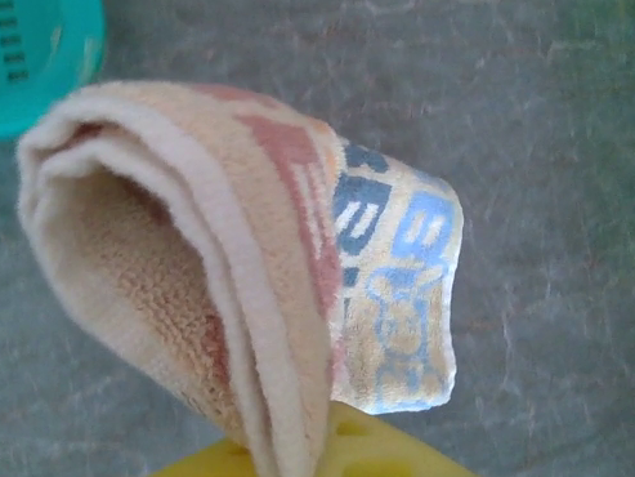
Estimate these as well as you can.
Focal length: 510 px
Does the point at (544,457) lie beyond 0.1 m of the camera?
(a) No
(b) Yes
b
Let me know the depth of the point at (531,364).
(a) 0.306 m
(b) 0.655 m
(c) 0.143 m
a
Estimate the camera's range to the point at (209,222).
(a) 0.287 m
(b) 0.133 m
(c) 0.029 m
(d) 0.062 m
d
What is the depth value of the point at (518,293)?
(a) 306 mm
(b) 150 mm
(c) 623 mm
a
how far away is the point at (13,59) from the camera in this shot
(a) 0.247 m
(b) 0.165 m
a
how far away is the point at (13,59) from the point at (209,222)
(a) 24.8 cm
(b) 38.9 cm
a
